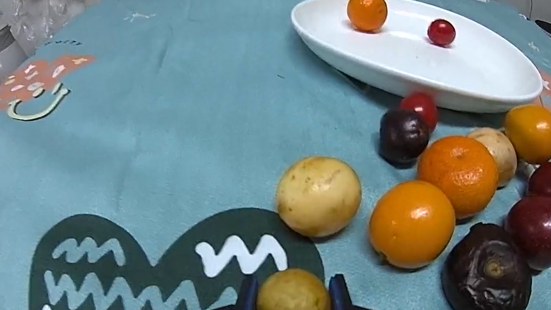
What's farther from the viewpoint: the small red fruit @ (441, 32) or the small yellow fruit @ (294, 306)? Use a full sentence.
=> Of the small red fruit @ (441, 32) and the small yellow fruit @ (294, 306), the one farther from the camera is the small red fruit.
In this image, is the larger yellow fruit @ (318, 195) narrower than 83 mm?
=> yes
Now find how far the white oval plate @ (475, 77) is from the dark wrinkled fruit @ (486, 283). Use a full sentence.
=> The distance separating the dark wrinkled fruit @ (486, 283) and the white oval plate is roughly 235 mm.
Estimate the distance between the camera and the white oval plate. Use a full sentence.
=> The camera is separated from the white oval plate by 262 mm.
